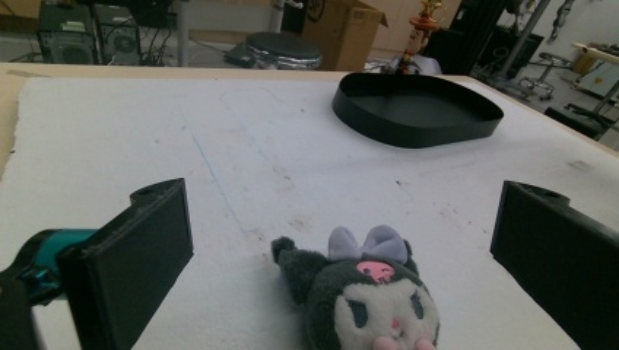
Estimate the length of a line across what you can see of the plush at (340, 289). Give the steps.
Real span ≈ 7.0 cm
Endpoints: (289, 291), (425, 286)
Apparent span = √((425 − 289)² + (291 − 286)²) = 136 px
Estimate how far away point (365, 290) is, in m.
0.148
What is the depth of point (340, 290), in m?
0.150
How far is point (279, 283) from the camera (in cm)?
19.9
